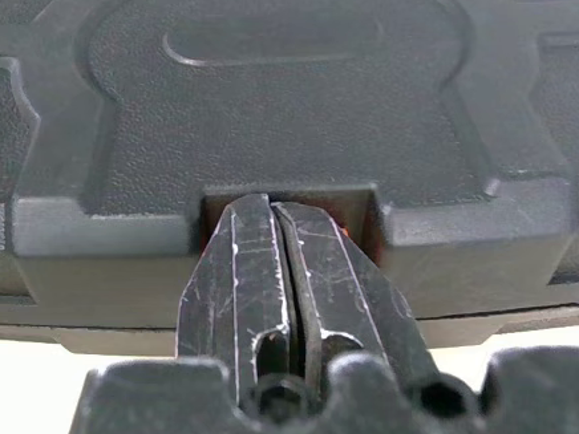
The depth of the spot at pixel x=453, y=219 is 10.8 cm.
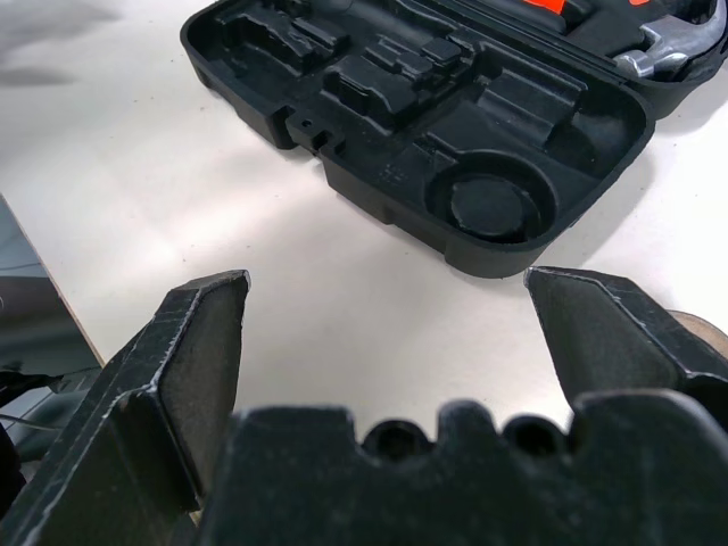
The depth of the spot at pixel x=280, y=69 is 26.9 cm.
